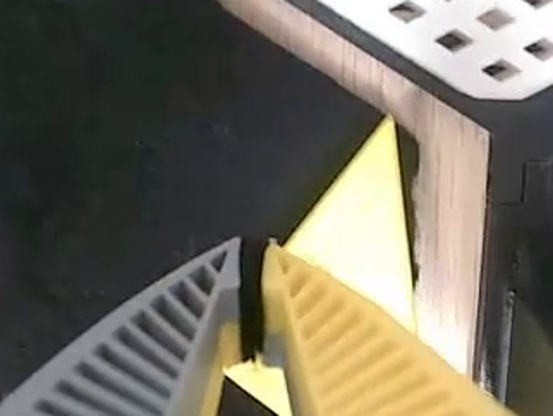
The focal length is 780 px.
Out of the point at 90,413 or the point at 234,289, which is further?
the point at 234,289

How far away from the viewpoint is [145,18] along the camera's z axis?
16.7cm

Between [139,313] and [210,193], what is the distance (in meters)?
0.066

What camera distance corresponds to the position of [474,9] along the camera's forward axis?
0.481 ft

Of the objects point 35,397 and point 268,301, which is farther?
point 268,301

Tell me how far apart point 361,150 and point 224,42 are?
0.038 meters

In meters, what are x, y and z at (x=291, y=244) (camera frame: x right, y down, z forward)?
(0.003, 0.008, 0.174)

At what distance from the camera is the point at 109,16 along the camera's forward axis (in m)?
0.167

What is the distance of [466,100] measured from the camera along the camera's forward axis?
0.535 feet

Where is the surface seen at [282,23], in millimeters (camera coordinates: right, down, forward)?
(1, -40, 165)

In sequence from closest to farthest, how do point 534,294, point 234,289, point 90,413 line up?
point 90,413
point 234,289
point 534,294

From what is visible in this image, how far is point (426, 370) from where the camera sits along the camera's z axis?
101 mm

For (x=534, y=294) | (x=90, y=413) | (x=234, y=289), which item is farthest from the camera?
(x=534, y=294)

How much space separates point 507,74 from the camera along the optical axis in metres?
0.152

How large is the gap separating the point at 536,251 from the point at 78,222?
102 millimetres

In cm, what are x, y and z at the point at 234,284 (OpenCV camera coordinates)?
(-0.6, 1.1, 12.0)

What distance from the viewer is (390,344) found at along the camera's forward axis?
10.7 cm

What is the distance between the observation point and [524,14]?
0.146 meters

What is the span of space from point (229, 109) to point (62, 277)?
55mm

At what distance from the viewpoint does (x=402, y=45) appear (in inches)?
5.92

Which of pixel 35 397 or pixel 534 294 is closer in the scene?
pixel 35 397
